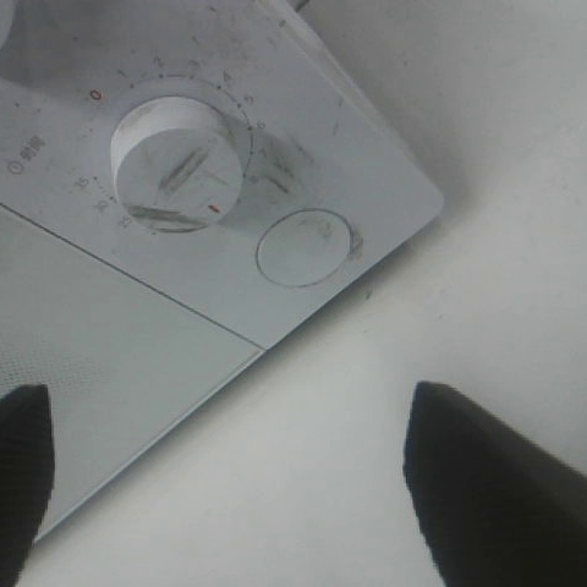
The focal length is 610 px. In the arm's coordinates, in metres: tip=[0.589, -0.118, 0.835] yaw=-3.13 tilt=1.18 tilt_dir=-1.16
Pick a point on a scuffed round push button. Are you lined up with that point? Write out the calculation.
Scuffed round push button: at (307, 248)
Spot straight below the gripper: (460, 533)
Error right in the image ~ -0.013 m
Error up in the image ~ 0.089 m
Image right, in the arm's axes = (cos(yaw), sin(yaw)) = (cos(-3.13), sin(-3.13)) = (-1.000, -0.012)
Image up, in the arm's axes = (-sin(yaw), cos(yaw)) = (0.012, -1.000)
Move = error right * image right + error up * image up = -0.013 * (-1.000, -0.012) + 0.089 * (0.012, -1.000) = (0.014, -0.089) m
Target = tip + move = (0.589, -0.118) + (0.014, -0.089) = (0.603, -0.207) m
Length of the move = sqrt(0.014**2 + (-0.089)**2) = 0.090 m
Lined up (within 0.02 m)? 0.090 >= 0.02, so no
